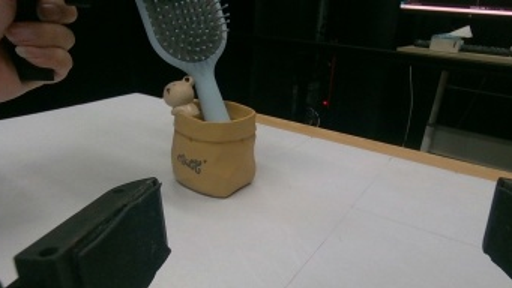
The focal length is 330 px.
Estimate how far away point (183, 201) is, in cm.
30.7
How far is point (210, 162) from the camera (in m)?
0.30
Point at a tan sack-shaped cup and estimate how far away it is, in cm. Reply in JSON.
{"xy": [212, 147], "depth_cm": 29.0}
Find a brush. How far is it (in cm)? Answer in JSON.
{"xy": [185, 23], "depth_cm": 29.1}
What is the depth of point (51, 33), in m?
0.25
